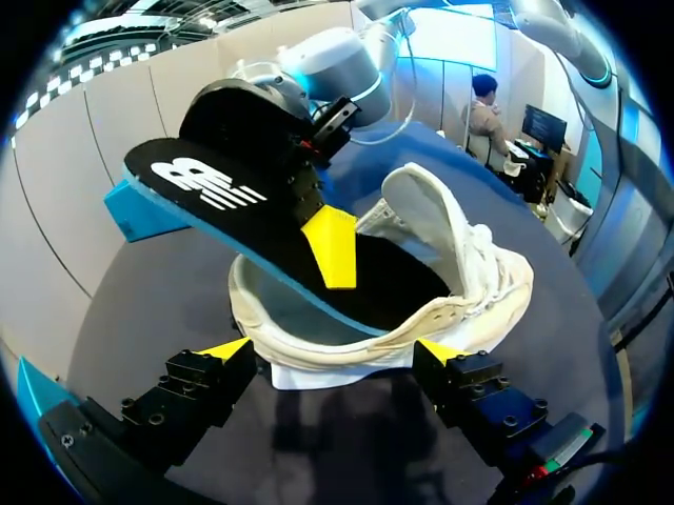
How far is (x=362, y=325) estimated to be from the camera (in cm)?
10.8

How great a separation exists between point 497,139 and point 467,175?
1485 mm

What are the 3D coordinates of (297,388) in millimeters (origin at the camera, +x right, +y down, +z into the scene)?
(-32, 111, 165)

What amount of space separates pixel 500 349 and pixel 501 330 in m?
0.053

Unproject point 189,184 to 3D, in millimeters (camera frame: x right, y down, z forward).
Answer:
(-63, -32, 78)

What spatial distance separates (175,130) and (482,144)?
9.673 feet

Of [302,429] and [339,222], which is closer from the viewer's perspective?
[339,222]

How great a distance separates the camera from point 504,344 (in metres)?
0.171

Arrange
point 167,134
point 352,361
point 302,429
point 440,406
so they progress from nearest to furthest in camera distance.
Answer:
point 440,406, point 352,361, point 302,429, point 167,134

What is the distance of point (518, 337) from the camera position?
17.2 cm

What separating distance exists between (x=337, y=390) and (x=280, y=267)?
0.458 ft

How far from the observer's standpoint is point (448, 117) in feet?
5.284

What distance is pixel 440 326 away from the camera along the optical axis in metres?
0.120

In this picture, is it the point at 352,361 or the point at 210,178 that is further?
the point at 352,361

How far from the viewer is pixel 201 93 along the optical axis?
0.307 ft

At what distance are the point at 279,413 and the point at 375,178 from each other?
422 mm

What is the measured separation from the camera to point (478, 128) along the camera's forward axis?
1299 mm

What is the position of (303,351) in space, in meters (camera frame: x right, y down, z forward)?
(-0.018, 0.054, 0.119)

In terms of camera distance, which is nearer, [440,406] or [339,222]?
[440,406]

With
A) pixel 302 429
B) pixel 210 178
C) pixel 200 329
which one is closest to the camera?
pixel 210 178

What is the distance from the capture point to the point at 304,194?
12.1 centimetres

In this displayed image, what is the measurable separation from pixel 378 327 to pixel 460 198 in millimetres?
360

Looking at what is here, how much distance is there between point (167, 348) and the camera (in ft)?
0.656
